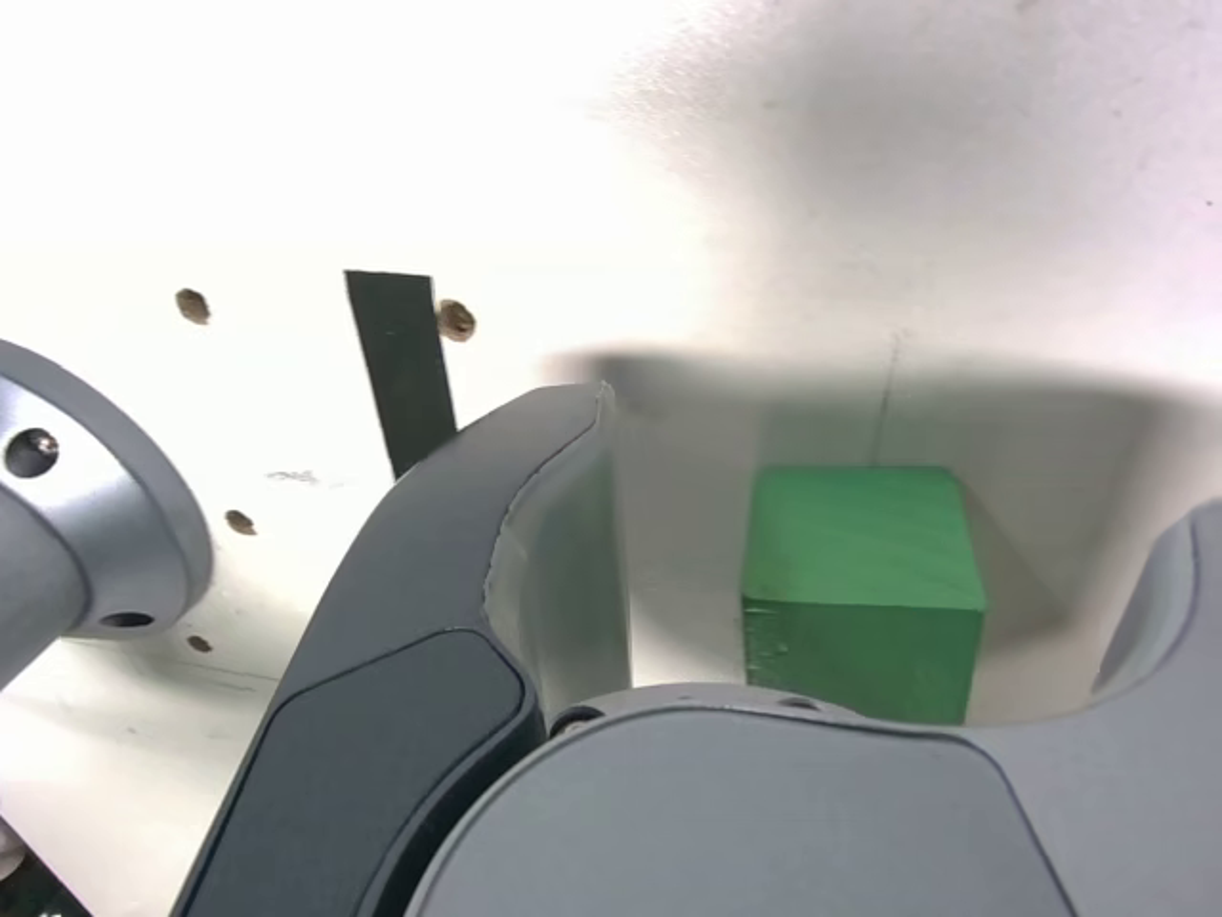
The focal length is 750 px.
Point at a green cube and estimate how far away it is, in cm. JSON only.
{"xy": [865, 589], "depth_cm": 12.6}
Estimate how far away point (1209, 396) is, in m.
0.130
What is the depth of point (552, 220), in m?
0.139
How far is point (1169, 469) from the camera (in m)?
0.139
